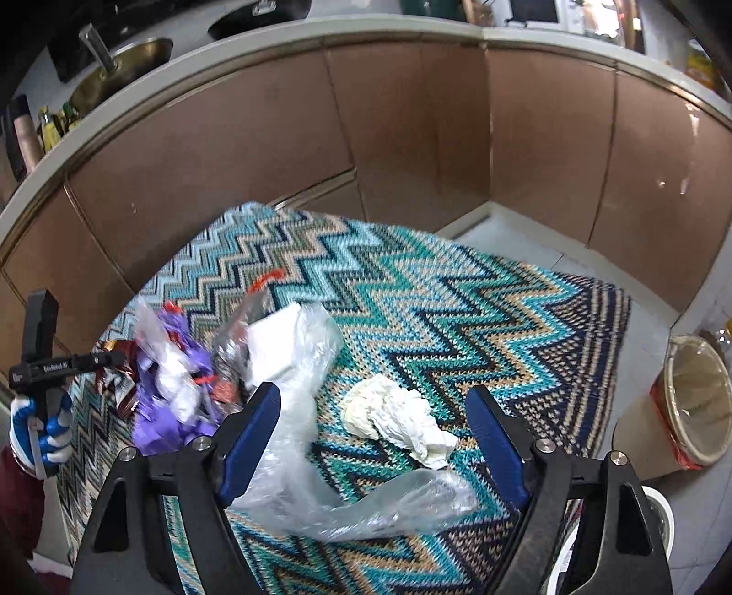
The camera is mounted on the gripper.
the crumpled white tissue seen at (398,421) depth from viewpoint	0.15 meters
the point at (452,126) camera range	0.70 meters
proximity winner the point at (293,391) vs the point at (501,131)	the point at (293,391)
